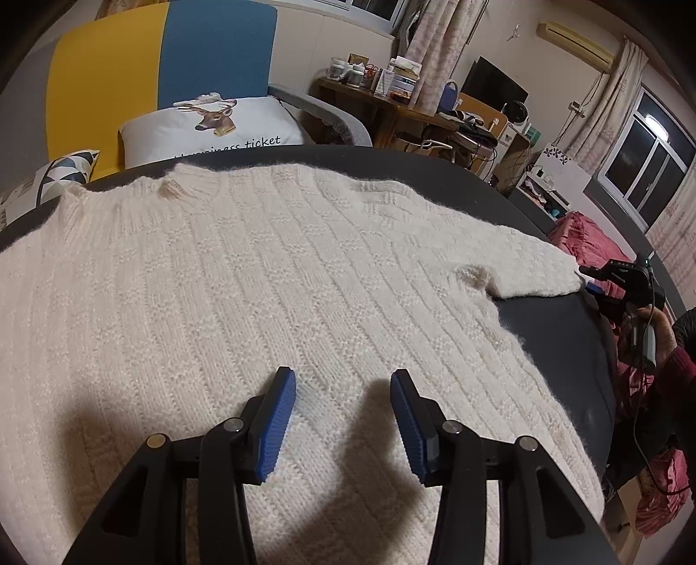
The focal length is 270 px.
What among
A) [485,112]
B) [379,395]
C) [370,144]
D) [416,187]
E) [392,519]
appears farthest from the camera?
[485,112]

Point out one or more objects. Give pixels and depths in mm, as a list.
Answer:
- cluttered wooden desk (392,107): 770 mm
- deer-print pillow (209,124): 485 mm

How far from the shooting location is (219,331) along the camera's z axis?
0.393 ft

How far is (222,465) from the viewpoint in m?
0.06

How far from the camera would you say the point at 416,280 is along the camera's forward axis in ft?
0.60

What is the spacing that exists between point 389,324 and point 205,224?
0.14 meters

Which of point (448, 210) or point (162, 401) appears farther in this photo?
point (448, 210)

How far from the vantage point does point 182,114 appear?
45.6cm

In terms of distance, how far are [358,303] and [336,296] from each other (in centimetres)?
1.3

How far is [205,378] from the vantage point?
0.10 meters

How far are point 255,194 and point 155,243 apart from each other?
9.0 cm

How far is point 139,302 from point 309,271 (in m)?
0.10

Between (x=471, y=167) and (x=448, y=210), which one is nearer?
(x=448, y=210)

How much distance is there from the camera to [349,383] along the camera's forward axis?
0.404ft

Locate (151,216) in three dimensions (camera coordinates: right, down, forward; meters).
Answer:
(-0.138, -0.063, 0.150)

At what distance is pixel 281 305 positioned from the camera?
0.456 ft

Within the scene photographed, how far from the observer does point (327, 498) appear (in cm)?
8.6

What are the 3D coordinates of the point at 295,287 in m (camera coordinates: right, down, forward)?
(-0.026, -0.009, 0.149)
